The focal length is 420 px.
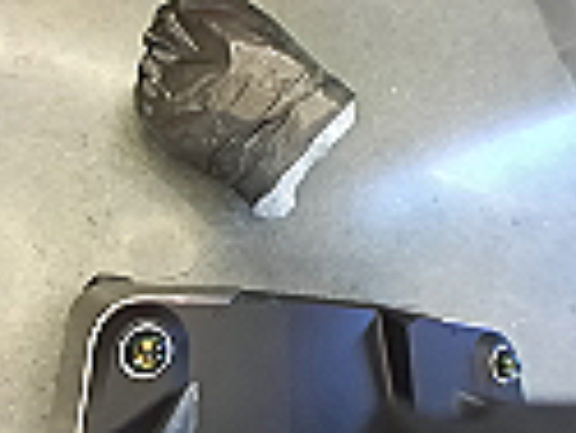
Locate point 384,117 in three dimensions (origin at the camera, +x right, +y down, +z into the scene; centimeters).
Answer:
(24.3, -25.2, 108.6)

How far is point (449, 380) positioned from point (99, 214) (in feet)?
2.018

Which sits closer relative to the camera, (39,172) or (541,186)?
(39,172)

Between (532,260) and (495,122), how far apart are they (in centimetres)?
42.0

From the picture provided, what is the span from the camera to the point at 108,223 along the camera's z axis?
2.316ft

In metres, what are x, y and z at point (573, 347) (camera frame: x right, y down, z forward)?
(0.844, 0.391, 1.317)

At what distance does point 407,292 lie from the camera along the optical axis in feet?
3.382

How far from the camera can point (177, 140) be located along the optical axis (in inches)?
25.92

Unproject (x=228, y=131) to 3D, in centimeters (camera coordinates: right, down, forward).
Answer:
(-9.0, -12.7, 61.5)

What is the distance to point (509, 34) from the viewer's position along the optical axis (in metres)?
1.403

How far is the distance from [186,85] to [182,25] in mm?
91

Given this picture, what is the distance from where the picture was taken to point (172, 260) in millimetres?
746

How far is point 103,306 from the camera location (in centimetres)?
43.8

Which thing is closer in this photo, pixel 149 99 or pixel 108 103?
pixel 149 99

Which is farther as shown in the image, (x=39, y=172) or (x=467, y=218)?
(x=467, y=218)

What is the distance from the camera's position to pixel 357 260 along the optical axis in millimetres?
968

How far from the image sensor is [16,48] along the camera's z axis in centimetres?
68.3

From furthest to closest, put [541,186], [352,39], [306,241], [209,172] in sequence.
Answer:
[541,186]
[352,39]
[306,241]
[209,172]

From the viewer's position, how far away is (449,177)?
45.94 inches

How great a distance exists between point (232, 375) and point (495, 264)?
0.962m

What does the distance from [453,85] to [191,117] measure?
2.941ft

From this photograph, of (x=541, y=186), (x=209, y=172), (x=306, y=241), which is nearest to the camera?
(x=209, y=172)

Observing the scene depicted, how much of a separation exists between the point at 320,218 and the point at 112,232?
0.438 metres
